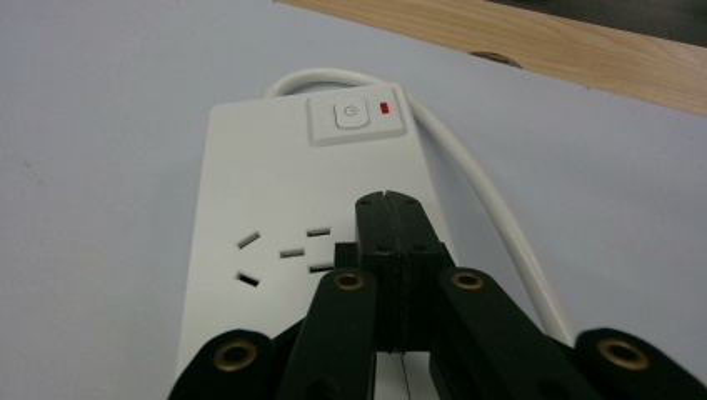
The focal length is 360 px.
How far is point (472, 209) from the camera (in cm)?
15.2
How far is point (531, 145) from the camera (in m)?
0.17
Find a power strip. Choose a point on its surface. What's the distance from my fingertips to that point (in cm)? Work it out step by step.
Where the fingertips would meet: pixel (381, 220), depth ≈ 11.2 cm
Power strip: pixel (307, 150), depth ≈ 14.1 cm
Forward = object depth - fingertip depth = 14.1 - 11.2 = 2.9 cm
Right of the fingertips ≈ -2.6 cm
Down from the fingertips ≈ -2.6 cm
Total distance = sqrt(forward^2 + right^2 + down^2) = sqrt(2.9^2 + (-2.6)^2 + (-2.6)^2) = 4.7 cm
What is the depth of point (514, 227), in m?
0.12
